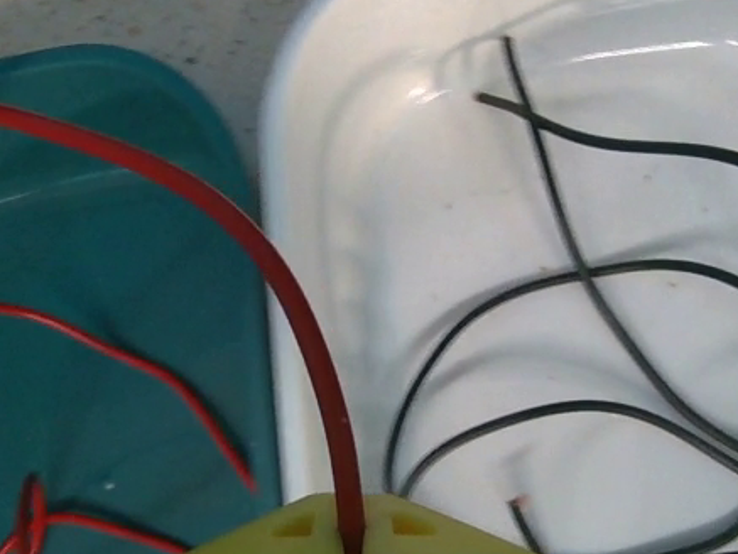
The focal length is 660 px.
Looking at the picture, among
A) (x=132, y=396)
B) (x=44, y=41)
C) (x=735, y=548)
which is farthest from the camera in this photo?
(x=44, y=41)

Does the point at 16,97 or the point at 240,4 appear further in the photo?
the point at 240,4

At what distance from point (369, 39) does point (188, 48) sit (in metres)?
0.095

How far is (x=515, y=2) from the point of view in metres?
0.180

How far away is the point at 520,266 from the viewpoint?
205 mm

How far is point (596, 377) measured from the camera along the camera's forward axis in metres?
0.197

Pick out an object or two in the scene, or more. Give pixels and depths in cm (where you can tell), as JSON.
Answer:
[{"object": "white tray", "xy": [379, 76], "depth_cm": 19.2}, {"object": "red cable", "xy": [321, 374]}]

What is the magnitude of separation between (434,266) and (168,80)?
96 millimetres

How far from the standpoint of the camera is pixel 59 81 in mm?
184

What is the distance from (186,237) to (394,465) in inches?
4.06

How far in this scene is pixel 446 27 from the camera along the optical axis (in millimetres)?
186

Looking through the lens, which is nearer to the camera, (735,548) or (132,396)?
(735,548)

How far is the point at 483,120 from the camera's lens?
0.212 m

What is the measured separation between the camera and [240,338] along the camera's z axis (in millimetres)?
218

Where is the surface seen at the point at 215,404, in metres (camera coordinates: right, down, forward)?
(-0.051, 0.042, 0.218)

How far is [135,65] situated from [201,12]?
8.4 centimetres

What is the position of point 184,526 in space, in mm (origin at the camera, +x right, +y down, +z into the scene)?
(-61, 83, 216)

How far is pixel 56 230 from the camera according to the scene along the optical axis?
236 millimetres
